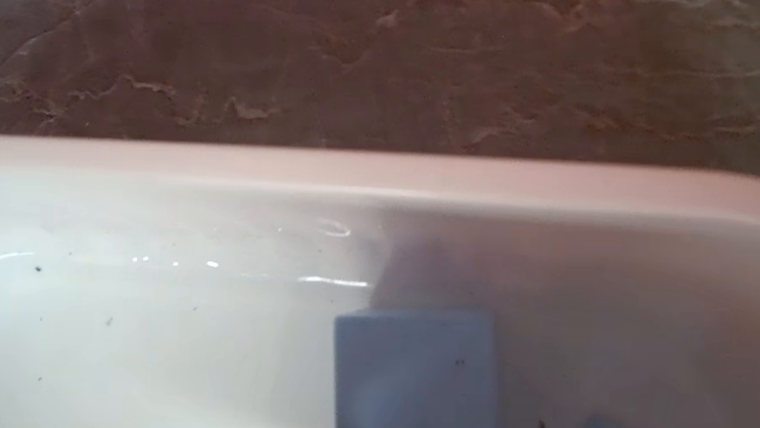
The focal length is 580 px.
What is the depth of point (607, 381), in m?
0.128
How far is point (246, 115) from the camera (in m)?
0.157
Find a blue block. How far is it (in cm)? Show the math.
Position in the image: (414, 358)
Endpoints: (335, 406), (497, 406)
Size in pixels = 497 − 335 = 162 px
Physical size ≈ 2.9 cm
Depth = focal length × physical size / size in pixels = 580 × 2.9 / 162 = 10.4 cm
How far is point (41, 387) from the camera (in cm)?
14.8
